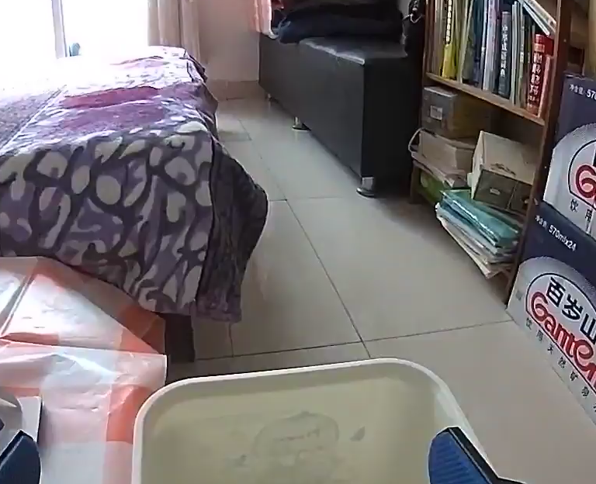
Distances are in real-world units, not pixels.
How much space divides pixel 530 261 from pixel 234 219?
0.528 m

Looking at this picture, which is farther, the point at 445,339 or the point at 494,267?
the point at 494,267

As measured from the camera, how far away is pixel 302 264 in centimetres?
98.5

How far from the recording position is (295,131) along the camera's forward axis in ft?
6.183

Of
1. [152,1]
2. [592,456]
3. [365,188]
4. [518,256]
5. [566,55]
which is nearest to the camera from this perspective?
[592,456]

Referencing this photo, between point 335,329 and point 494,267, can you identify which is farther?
point 494,267

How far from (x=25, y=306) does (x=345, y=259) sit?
70.7 centimetres

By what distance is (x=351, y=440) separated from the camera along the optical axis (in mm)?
374

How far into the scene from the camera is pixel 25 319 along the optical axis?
380 mm

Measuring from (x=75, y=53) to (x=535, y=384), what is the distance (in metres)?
2.583

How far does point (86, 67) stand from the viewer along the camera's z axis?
124.1 centimetres

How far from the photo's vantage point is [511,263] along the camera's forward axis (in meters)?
0.862

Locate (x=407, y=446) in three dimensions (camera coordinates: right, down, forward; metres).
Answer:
(0.092, 0.162, 0.357)

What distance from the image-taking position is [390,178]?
50.72 inches

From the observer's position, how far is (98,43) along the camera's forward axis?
2.303m

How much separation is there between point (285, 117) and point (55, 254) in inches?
66.77

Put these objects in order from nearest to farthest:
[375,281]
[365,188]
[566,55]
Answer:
1. [566,55]
2. [375,281]
3. [365,188]

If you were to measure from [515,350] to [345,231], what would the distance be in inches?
19.42

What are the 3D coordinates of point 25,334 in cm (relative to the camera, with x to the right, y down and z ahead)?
(-23.5, 7.6, 36.1)

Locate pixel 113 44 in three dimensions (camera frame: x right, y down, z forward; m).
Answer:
(-0.957, -1.104, 2.313)

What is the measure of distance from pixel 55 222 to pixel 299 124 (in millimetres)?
1514

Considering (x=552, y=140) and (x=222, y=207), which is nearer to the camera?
(x=222, y=207)

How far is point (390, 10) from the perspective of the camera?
5.577 feet
